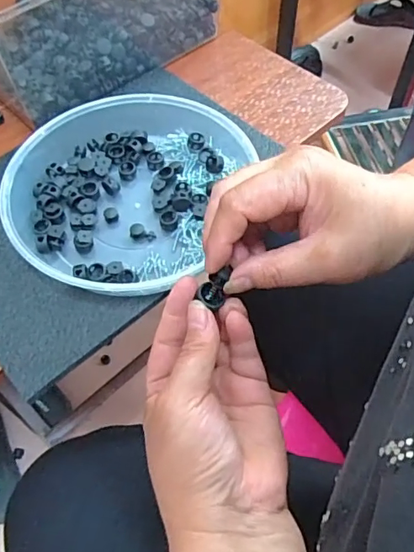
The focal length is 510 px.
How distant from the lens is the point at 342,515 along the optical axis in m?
0.165

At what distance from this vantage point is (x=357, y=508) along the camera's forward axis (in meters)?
0.159

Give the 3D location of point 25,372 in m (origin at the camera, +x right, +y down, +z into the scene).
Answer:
(-0.145, 0.077, 0.411)

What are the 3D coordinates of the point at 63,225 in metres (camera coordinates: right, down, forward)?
(-0.137, -0.049, 0.489)

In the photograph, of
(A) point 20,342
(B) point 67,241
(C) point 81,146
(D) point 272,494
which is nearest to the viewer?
(D) point 272,494

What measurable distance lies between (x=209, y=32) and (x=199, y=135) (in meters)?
0.217

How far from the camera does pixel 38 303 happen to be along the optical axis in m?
0.451

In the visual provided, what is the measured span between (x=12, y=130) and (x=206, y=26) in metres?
0.280

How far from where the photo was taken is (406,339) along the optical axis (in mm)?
193

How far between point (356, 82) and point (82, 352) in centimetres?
142.7

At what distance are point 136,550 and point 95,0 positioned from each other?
2.122 ft

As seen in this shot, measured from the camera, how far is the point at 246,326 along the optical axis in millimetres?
291

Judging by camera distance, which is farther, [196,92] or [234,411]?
[196,92]

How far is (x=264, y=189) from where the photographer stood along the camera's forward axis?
0.849 ft

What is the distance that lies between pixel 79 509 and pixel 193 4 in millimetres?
577

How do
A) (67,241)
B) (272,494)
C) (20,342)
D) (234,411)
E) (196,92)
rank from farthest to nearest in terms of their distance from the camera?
(196,92)
(67,241)
(20,342)
(234,411)
(272,494)

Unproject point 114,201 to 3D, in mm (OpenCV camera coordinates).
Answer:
(-92, -74, 505)

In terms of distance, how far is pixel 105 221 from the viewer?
493 mm

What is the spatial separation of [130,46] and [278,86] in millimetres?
186

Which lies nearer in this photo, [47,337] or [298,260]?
[298,260]

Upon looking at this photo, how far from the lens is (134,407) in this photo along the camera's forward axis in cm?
101.2

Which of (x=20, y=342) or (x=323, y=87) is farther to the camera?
(x=323, y=87)

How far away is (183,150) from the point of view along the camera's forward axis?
538mm
